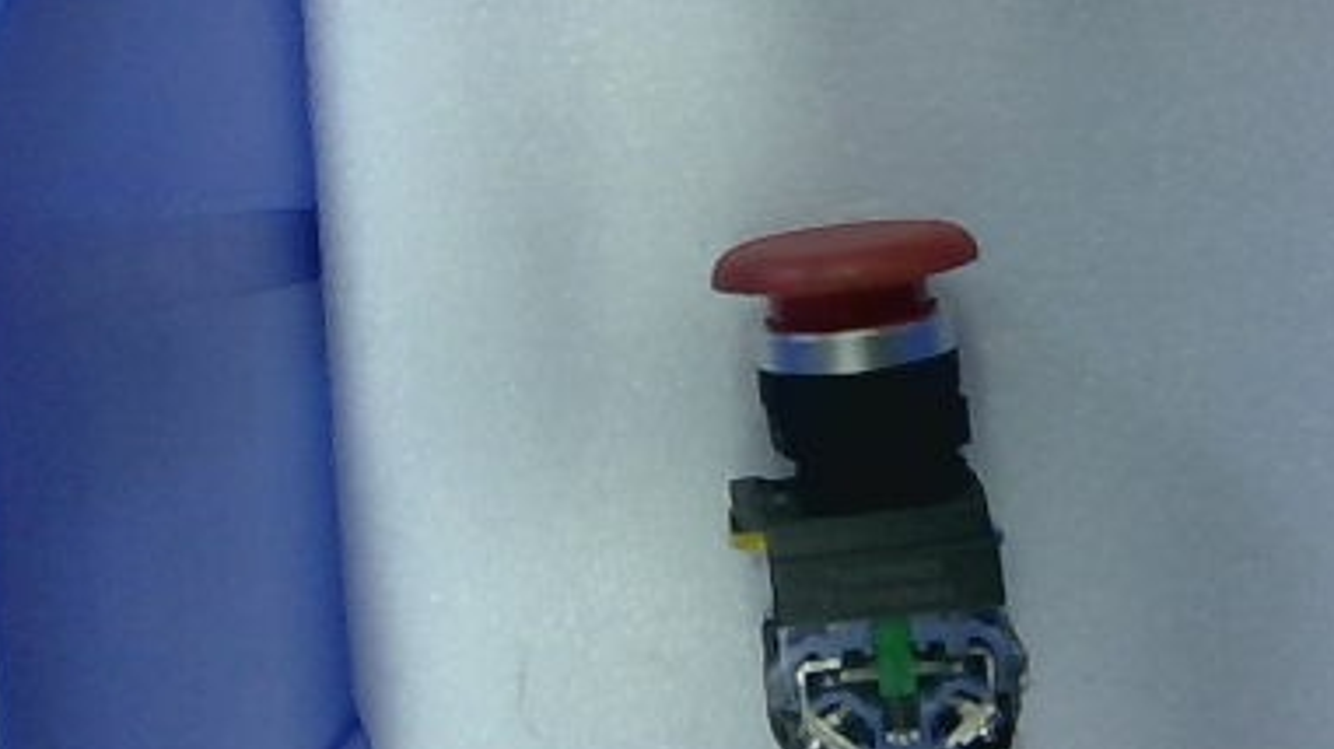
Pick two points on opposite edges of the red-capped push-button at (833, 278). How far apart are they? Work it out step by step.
True size ~ 3.3 cm
Edges: (727, 290), (964, 264)
Size in the image = sqrt((964 - 727)**2 + (290 - 264)**2) = 238 px
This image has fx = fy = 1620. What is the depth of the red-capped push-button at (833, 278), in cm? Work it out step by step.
Depth = focal length * true size / size in the image = 1620 * 3.3 / 238 = 22.5 cm
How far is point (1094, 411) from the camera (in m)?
0.253
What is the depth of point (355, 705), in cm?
26.1
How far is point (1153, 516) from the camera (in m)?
0.254
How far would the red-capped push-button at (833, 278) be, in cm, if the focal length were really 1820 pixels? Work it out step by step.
Depth = focal length * true size / size in the image = 1820 * 3.3 / 238 = 25.2 cm
